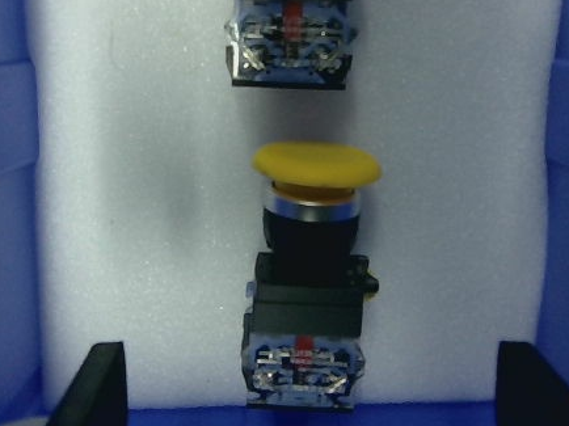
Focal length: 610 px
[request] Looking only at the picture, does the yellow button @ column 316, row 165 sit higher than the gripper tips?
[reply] yes
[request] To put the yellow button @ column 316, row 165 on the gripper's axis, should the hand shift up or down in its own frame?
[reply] up
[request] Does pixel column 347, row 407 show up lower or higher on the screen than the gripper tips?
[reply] lower
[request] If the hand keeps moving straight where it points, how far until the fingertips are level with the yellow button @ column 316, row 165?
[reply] 2.3cm
